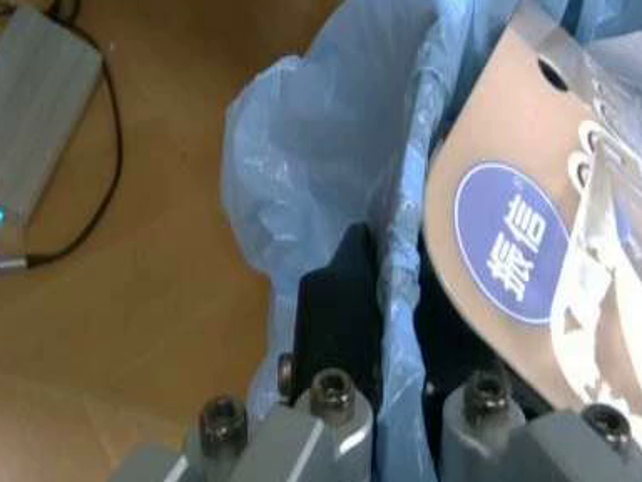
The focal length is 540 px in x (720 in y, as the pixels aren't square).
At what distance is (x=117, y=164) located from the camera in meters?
0.911

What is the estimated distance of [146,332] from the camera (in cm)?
84.6

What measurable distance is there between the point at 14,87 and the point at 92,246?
21.3cm

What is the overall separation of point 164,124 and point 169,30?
0.158 m

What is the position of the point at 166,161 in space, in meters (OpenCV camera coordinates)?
(-0.264, -0.101, 0.944)

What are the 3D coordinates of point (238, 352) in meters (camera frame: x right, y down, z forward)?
(-0.134, 0.138, 0.895)

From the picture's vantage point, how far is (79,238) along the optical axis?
2.785 ft

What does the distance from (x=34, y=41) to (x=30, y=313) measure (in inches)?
12.86

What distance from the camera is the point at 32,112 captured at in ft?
2.770

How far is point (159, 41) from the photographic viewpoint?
3.336ft

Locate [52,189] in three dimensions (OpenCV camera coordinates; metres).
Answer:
(-0.415, -0.058, 0.854)

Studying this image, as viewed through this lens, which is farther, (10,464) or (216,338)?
(216,338)

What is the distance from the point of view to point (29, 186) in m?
0.817

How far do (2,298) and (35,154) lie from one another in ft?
0.554

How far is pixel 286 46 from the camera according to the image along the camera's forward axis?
1.134 meters

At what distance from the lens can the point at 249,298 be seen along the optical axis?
0.930m

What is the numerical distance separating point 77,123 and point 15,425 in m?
0.368

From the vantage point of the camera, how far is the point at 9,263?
2.622ft

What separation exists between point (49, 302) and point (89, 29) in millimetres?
379
